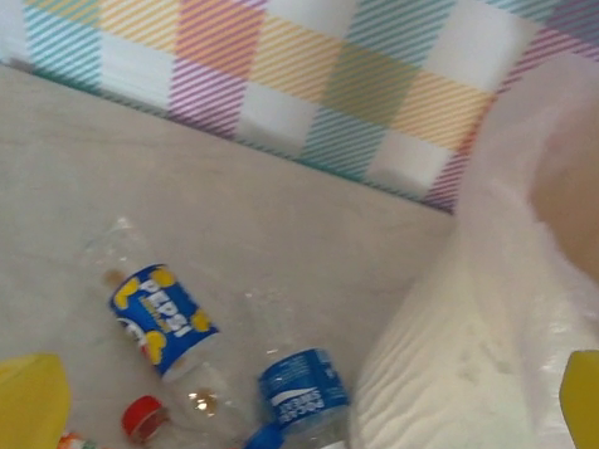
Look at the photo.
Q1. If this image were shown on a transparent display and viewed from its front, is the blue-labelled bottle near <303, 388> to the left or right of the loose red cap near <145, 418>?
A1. right

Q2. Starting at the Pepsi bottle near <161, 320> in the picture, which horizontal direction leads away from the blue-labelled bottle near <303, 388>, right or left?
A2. left

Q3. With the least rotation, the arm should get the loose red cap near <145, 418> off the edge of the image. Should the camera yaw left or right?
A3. right

